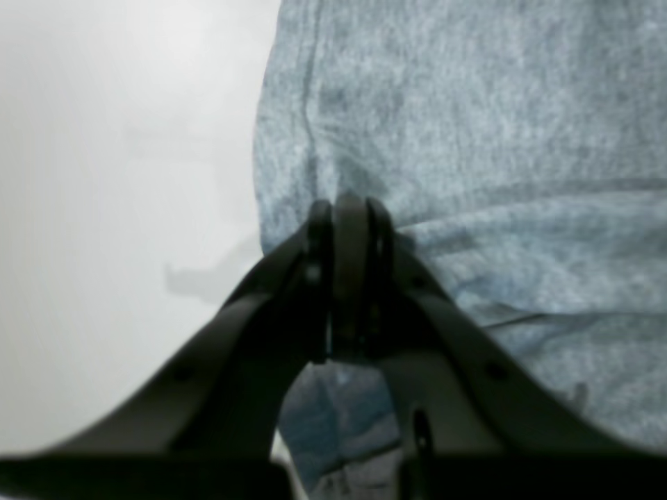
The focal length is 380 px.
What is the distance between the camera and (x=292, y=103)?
157 mm

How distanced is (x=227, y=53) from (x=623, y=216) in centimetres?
19.1

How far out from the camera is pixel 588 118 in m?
0.145

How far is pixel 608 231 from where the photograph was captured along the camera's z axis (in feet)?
0.463

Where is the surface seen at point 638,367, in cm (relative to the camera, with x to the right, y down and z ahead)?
(12.1, 4.6, 14.5)

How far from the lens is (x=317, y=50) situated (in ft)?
0.511

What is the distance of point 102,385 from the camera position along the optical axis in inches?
8.55

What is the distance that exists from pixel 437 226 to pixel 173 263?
5.57 inches

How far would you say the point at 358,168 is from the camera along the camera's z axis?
0.154m

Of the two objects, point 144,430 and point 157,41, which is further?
point 157,41

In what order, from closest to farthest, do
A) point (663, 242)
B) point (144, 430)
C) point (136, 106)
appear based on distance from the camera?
point (144, 430)
point (663, 242)
point (136, 106)

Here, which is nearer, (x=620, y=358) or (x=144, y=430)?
(x=144, y=430)

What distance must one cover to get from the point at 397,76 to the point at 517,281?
95mm

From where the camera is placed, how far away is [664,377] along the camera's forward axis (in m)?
0.144

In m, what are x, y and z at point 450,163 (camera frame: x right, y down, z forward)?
(0.048, -0.035, 0.153)

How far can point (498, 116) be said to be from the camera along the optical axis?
0.491ft

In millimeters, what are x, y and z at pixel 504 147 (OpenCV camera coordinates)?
(68, -41, 149)

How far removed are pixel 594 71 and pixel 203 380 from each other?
174 mm

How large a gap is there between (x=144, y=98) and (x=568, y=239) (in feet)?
0.684

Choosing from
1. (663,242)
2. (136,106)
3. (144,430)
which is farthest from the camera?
(136,106)

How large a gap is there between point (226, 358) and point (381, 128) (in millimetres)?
120

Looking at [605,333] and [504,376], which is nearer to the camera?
[504,376]

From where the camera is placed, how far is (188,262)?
0.206 meters
